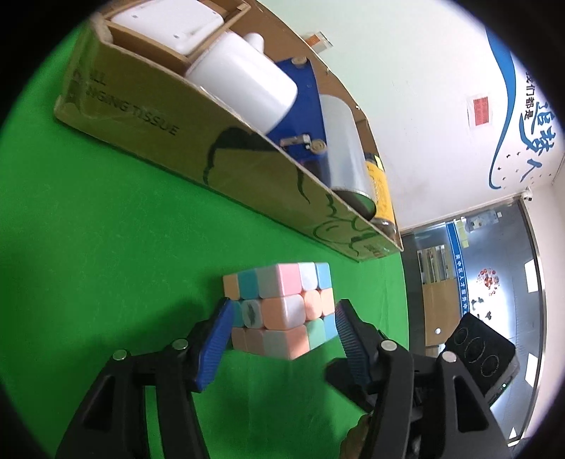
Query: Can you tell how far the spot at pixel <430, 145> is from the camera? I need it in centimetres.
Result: 104.6 cm.
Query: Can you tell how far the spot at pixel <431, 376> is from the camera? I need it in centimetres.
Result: 6.0 cm.
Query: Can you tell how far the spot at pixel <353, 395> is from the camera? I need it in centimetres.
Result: 10.3 cm.
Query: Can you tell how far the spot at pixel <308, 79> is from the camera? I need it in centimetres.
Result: 15.3 cm.
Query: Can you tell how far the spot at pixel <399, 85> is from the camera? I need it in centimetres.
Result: 71.2 cm.
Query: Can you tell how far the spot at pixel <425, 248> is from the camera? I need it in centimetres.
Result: 207.1 cm.
